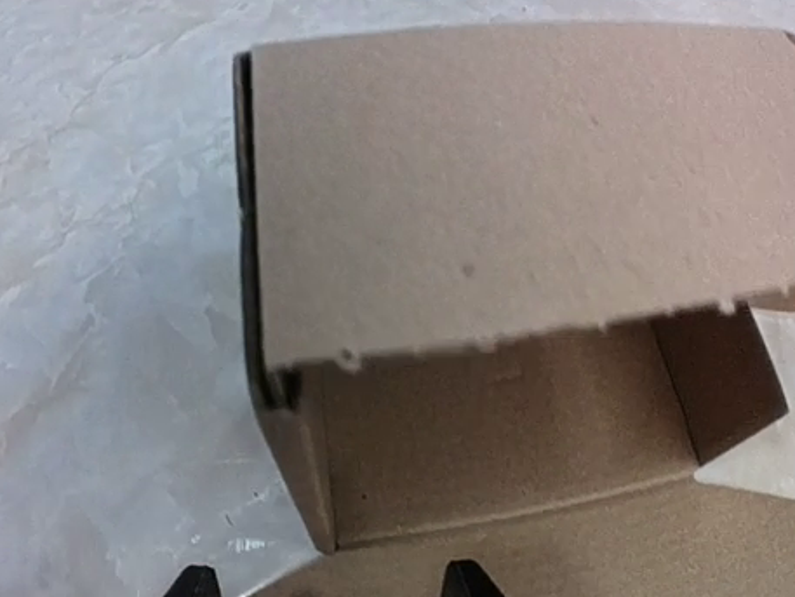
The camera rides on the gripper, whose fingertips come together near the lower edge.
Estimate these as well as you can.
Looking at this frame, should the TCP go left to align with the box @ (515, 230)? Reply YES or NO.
NO
